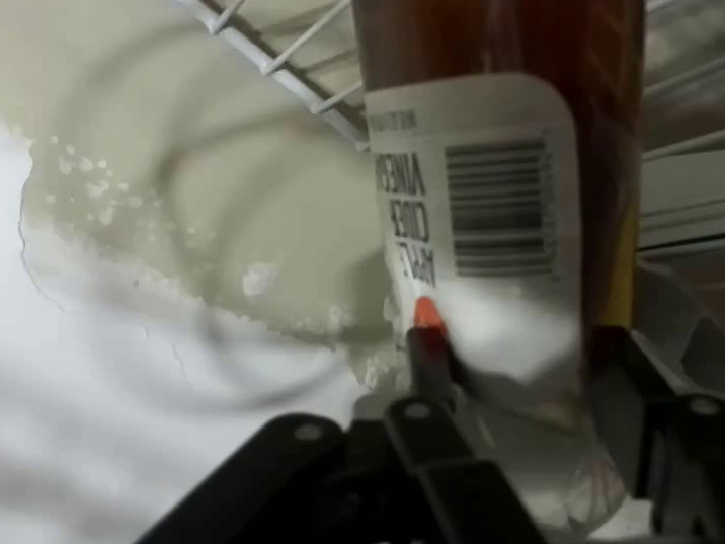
**Say which is nearer to the lens: the spot at pixel (681, 252) or the spot at pixel (622, 326).**
spot at pixel (622, 326)

**the depth at the bottle at (493, 3)? (Unit: centimetres)**
14.0

**which is nearer, the spot at pixel (660, 258) or the spot at pixel (448, 328)**
spot at pixel (448, 328)

**Compute the depth of the spot at pixel (166, 352) in camera coordinates. (Unit: centimetres)**
30.2

**Depth estimate for the spot at pixel (351, 266), please. (Unit: centimetres)**
34.2

**How far from the camera would you say the spot at pixel (442, 447) is? (Unit: centimetres)**
11.3

